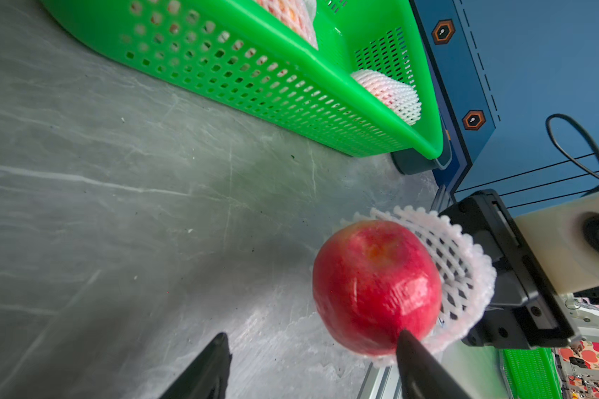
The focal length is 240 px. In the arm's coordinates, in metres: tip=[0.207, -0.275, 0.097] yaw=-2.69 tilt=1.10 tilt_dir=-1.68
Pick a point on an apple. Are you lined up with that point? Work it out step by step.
Apple: pixel (377, 288)
Going straight down, the gripper lands at: (219, 333)
Error right in the image ≈ 0.012 m
Error up in the image ≈ 0.020 m
Image right, in the arm's axes = (cos(yaw), sin(yaw)) = (cos(-2.69), sin(-2.69)) = (-0.900, -0.436)
Image up, in the arm's axes = (-sin(yaw), cos(yaw)) = (0.436, -0.900)
Move = error right × image right + error up × image up = 0.012 × (-0.900, -0.436) + 0.020 × (0.436, -0.900) = (-0.002, -0.023) m
New position = tip + move = (0.207, -0.275) + (-0.002, -0.023) = (0.205, -0.298) m
Distance to move = √((-0.002)² + (-0.023)²) = 0.023 m
Lined up (within 0.02 m)? 0.023 ≥ 0.02, so no
